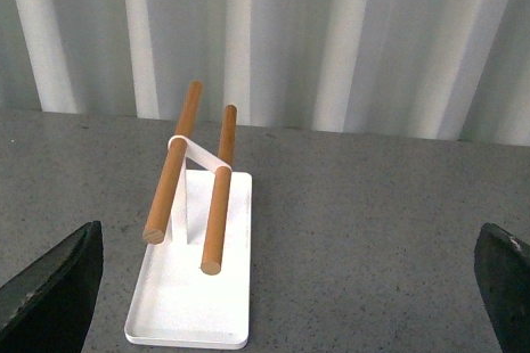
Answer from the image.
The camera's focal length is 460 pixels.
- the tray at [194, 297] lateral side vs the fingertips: Left
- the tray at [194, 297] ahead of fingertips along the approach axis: 22 centimeters
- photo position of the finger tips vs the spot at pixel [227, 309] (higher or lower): Higher
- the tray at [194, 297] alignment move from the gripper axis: Left by 5 centimeters, down by 27 centimeters
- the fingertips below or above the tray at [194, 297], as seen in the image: Above
